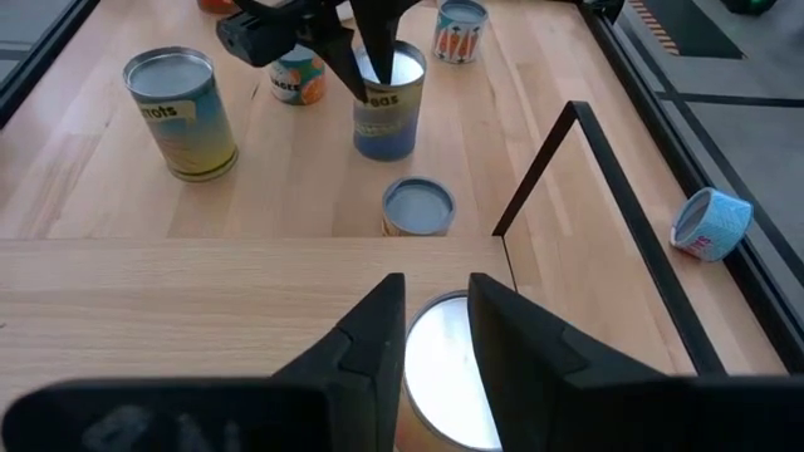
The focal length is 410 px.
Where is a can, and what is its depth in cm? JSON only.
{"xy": [168, 77], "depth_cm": 32.8}
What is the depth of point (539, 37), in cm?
60.5
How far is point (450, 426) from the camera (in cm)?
15.4
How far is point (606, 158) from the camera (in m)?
0.198
